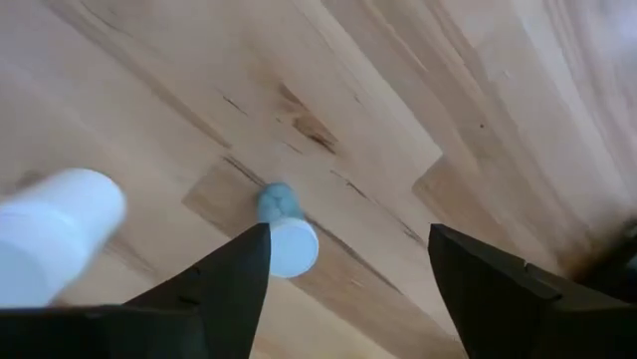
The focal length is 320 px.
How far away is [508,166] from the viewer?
0.743 feet

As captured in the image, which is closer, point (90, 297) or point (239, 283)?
point (239, 283)

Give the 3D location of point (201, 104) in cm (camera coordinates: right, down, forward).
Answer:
(-6.4, -4.0, 17.0)

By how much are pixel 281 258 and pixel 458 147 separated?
142mm

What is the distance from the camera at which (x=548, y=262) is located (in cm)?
26.5

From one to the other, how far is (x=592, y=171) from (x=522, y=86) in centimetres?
10.1

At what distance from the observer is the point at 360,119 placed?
0.19 metres

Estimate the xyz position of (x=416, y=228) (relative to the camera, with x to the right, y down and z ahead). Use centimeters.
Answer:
(6.5, 3.3, 22.4)

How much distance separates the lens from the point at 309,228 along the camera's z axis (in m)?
0.14

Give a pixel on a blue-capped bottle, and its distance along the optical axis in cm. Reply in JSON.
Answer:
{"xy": [287, 231], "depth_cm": 13.7}

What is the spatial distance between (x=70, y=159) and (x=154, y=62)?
0.07m

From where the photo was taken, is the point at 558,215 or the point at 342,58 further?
the point at 558,215

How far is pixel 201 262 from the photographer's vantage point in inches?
3.00

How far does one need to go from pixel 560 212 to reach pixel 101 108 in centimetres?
31.8

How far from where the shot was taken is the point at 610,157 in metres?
0.25

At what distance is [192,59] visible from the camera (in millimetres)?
162

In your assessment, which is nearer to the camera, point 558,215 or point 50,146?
point 50,146

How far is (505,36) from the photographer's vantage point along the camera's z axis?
0.20 metres
